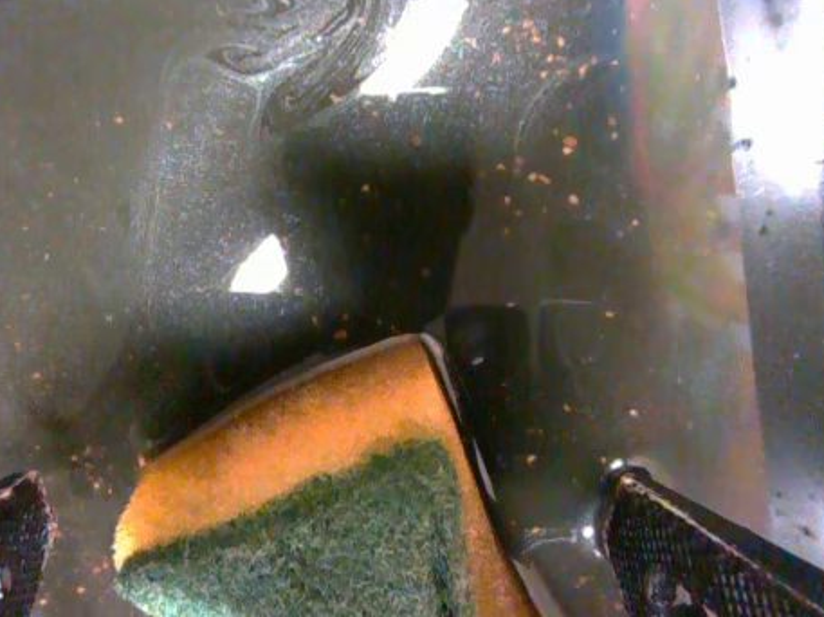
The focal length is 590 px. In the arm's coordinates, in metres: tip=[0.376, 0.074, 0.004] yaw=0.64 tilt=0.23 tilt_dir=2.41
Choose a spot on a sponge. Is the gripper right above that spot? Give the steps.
Sponge: pixel (305, 515)
Spot straight below the gripper: (325, 504)
Offset right in the image ≈ -0.002 m
Offset up in the image ≈ 0.008 m
Image right, in the arm's axes = (cos(yaw), sin(yaw)) = (cos(0.64), sin(0.64)) = (0.802, 0.597)
Image up, in the arm's axes = (-sin(yaw), cos(yaw)) = (-0.597, 0.802)
Move = offset right · image right + offset up · image up = -0.002 · (0.802, 0.597) + 0.008 · (-0.597, 0.802) = (-0.006, 0.005) m
Goal = tip + move = (0.376, 0.074) + (-0.006, 0.005) = (0.370, 0.079) m
Length of the move = √((-0.006)² + 0.005²) = 0.008 m
Lined up (within 0.02 m)? 0.008 < 0.02, so yes
